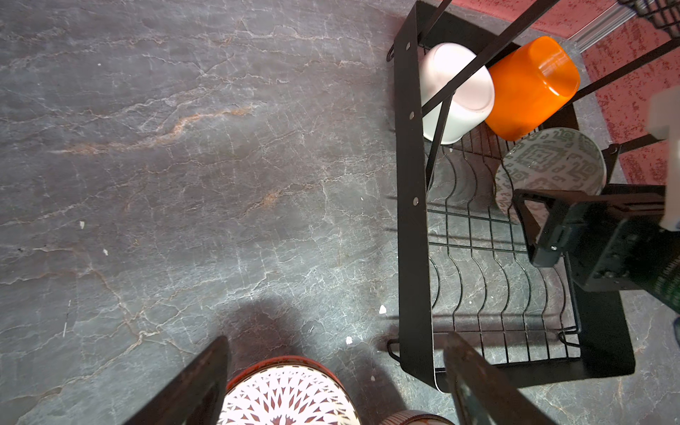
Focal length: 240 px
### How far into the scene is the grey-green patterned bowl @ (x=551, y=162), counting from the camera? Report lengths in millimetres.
324 mm

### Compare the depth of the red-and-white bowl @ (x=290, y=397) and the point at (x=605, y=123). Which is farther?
the point at (x=605, y=123)

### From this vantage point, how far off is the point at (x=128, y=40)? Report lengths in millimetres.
250 mm

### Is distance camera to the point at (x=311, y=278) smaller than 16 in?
yes

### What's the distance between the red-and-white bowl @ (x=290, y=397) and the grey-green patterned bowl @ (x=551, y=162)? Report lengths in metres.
0.408 m

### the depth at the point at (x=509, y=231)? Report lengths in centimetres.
35.5 cm

